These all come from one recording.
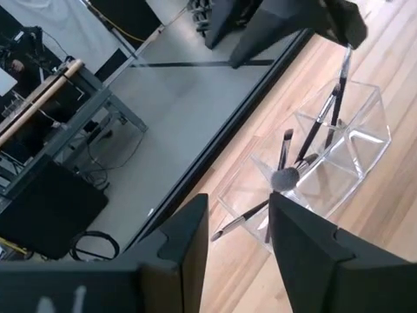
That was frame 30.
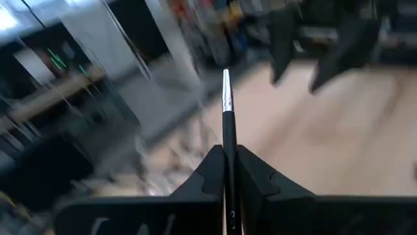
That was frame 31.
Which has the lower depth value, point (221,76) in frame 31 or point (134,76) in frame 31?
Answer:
point (221,76) in frame 31
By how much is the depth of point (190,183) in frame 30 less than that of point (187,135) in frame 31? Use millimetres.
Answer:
81 millimetres
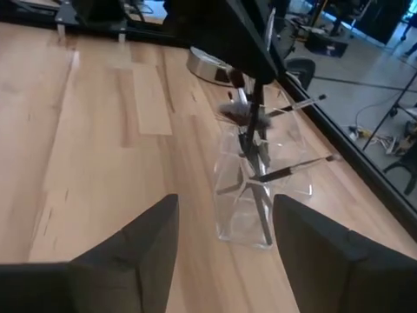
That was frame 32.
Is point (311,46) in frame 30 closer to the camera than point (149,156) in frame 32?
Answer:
no
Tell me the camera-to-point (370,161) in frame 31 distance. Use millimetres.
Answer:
approximately 292 millimetres
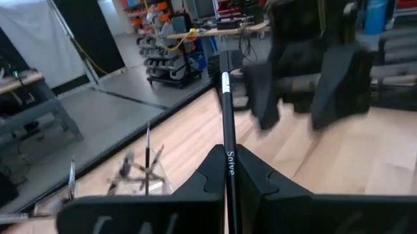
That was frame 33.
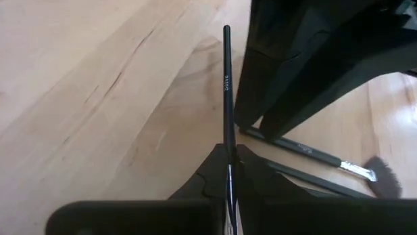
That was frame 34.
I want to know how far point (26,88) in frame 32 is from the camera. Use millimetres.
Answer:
approximately 355 millimetres
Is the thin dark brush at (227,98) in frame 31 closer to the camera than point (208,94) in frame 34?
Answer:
yes
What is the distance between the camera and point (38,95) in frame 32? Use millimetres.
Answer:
approximately 351 millimetres
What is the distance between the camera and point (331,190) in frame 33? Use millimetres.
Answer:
approximately 303 millimetres
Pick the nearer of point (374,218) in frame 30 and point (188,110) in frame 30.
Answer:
point (374,218) in frame 30
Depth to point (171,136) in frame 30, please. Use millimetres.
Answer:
approximately 2432 millimetres
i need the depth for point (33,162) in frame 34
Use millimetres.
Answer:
approximately 89 millimetres
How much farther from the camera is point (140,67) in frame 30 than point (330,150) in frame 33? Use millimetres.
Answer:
3924 millimetres
